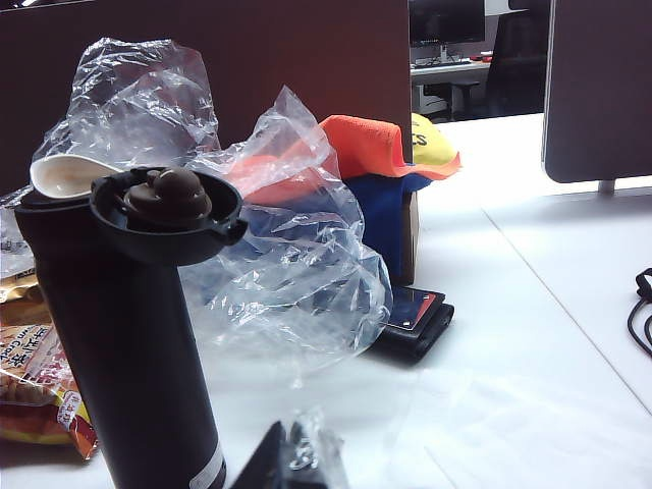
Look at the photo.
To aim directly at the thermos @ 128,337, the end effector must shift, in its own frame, down.
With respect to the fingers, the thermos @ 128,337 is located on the left.
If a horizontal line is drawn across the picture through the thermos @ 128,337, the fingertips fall below it.
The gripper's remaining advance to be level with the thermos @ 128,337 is 11 centimeters.
